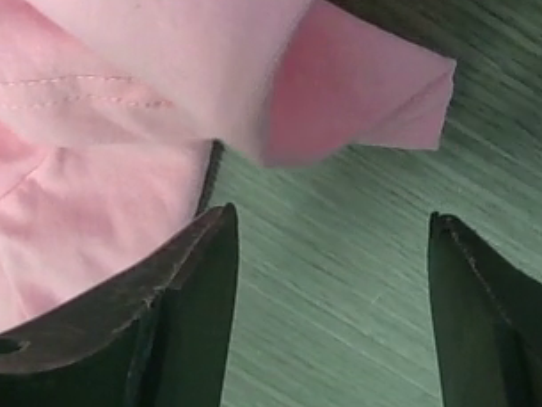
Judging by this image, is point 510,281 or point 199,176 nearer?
point 510,281

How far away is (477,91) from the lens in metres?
0.15

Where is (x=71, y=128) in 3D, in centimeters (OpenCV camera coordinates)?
(-4.4, -1.7, 15.9)

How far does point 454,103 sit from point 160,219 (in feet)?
0.28

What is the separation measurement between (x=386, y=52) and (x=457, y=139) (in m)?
0.03

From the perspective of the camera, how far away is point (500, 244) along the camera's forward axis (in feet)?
0.56

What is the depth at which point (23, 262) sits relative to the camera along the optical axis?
208mm

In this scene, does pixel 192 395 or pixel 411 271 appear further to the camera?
pixel 411 271

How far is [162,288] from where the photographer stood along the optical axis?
0.330ft

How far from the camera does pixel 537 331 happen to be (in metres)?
0.08

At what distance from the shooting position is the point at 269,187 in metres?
0.18

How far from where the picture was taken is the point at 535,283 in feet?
0.33

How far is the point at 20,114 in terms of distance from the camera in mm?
156

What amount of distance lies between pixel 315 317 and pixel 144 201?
0.06m

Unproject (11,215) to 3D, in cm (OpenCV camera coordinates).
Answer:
(-7.2, 0.3, 20.3)

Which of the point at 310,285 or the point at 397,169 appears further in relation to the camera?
the point at 310,285

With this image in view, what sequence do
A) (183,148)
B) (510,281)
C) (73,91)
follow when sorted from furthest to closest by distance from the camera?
(183,148), (73,91), (510,281)

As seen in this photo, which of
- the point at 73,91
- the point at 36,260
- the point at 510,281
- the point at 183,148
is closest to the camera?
the point at 510,281

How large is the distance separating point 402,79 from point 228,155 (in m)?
0.05

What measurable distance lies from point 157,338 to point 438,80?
0.09m

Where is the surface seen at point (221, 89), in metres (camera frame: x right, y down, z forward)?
(-0.008, -0.019, 0.118)

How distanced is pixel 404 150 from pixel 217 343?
6.8 cm

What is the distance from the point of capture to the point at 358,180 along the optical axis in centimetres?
17.4
